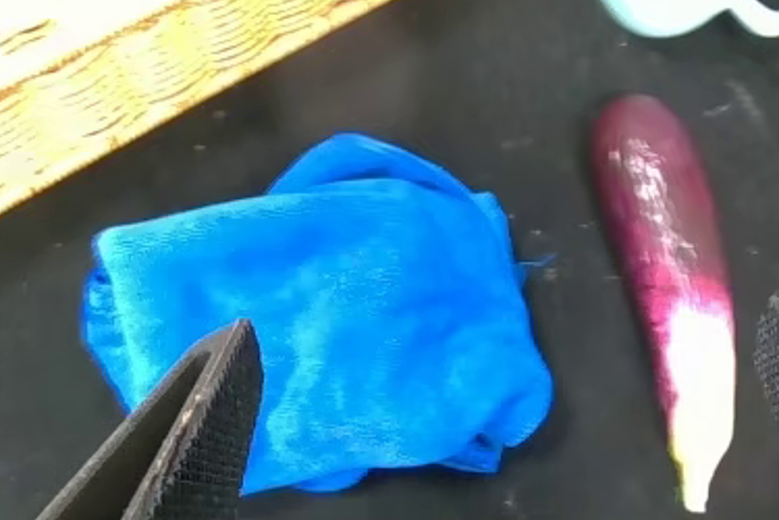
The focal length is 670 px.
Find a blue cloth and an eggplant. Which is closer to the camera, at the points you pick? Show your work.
Blue cloth: pixel (323, 342), depth ≈ 23.2 cm
Eggplant: pixel (665, 234), depth ≈ 26.5 cm
Comparison: 23.2 < 26.5
Answer: blue cloth
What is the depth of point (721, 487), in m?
0.285
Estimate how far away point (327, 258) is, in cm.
23.4
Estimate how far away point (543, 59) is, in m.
0.310
